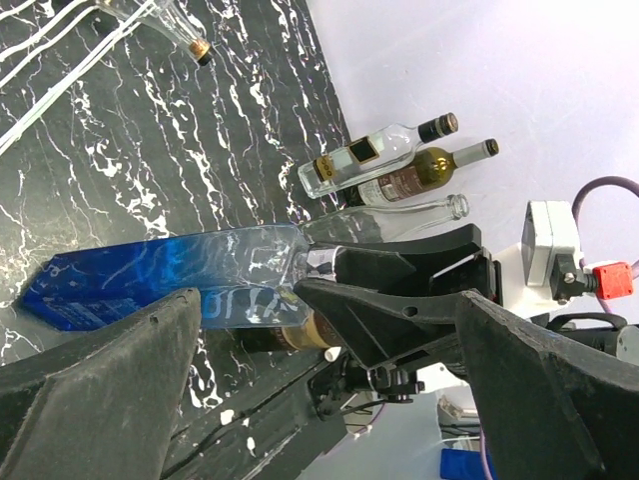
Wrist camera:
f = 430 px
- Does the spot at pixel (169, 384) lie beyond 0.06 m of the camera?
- Yes
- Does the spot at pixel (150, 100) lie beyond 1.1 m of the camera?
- No
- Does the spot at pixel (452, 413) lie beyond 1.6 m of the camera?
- No
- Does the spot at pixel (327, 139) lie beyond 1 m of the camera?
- No
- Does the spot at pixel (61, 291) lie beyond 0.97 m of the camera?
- No
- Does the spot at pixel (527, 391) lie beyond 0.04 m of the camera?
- Yes
